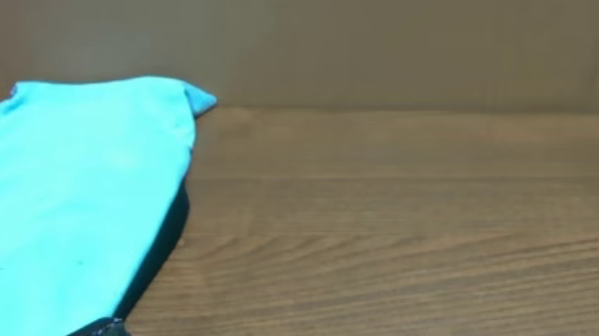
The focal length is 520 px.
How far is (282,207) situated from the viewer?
1.441ft

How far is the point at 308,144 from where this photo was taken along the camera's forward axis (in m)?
0.542

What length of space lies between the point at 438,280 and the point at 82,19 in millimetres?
458

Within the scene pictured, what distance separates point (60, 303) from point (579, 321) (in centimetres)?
32.5

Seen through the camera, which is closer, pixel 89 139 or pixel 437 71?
pixel 89 139

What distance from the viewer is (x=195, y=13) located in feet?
1.874

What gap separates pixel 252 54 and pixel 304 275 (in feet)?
1.022

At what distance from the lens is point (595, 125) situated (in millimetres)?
582

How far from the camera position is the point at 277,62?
23.54 inches

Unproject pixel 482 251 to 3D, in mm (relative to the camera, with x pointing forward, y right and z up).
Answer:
(381, 142, -65)

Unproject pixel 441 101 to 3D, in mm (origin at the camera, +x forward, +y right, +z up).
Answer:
(622, 178, 83)

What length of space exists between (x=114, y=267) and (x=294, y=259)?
4.70 inches

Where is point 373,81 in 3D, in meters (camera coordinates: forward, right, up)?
(0.609, 0.090, 0.104)

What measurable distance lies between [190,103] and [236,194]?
158 millimetres

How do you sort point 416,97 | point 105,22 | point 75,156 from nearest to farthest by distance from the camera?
1. point 75,156
2. point 105,22
3. point 416,97

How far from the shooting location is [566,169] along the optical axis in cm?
49.0

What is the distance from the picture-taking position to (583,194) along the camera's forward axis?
44.8 centimetres

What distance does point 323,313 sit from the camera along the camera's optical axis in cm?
33.3

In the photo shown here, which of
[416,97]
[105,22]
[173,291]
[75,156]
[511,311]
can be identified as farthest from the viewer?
[416,97]

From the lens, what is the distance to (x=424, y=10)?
22.27 inches

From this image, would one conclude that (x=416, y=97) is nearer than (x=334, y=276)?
No

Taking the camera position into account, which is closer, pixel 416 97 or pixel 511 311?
pixel 511 311

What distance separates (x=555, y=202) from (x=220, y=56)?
38.9cm
